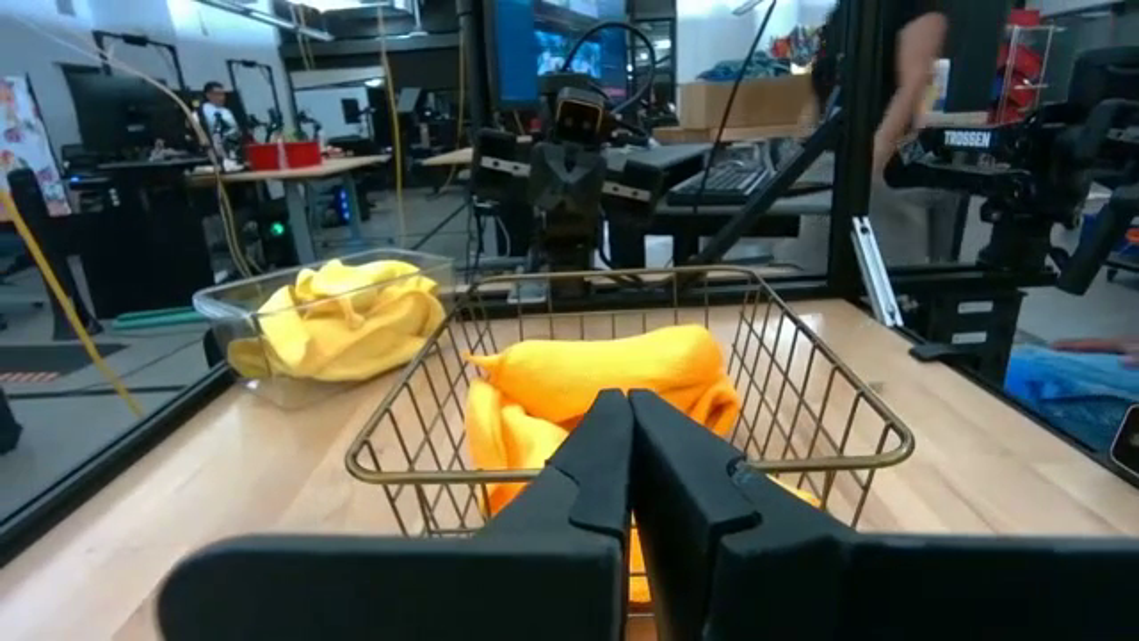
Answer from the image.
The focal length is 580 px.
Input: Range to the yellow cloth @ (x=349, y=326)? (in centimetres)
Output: 58.8
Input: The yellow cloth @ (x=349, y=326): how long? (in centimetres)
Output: 19.0
